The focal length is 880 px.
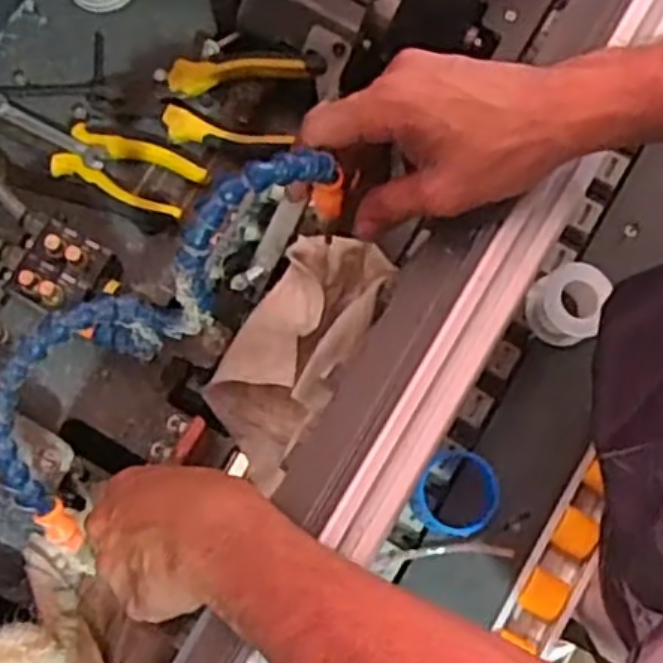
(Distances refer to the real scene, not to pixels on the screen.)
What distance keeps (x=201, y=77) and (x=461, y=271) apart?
242 mm

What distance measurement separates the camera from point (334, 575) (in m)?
0.35

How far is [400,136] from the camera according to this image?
17.33 inches

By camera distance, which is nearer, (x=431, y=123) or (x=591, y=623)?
(x=431, y=123)

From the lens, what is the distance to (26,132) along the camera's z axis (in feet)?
1.96

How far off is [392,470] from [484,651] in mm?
143

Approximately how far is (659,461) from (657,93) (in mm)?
168

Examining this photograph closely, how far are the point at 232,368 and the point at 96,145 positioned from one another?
0.610 ft

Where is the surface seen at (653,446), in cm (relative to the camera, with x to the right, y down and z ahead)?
(15.3, 5.5, 42.7)

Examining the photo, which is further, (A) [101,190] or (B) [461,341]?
(A) [101,190]

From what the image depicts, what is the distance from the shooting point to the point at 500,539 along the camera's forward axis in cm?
55.1

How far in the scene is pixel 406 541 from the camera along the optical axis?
1.839 ft

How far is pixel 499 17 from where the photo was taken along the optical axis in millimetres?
647

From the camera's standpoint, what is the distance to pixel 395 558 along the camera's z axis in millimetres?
549

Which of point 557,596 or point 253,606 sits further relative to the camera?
point 557,596

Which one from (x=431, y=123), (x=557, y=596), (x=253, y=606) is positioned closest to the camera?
(x=253, y=606)

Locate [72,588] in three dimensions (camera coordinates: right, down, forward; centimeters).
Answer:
(-15.6, 15.5, 51.9)

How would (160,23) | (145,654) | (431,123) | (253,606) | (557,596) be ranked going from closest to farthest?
(253,606) → (431,123) → (145,654) → (557,596) → (160,23)

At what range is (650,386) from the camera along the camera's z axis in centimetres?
42.5

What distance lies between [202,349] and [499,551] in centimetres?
22.1

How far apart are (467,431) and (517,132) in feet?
0.73

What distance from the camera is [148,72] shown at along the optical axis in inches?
24.47

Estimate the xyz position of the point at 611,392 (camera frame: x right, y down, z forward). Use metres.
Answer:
(0.139, 0.031, 0.449)
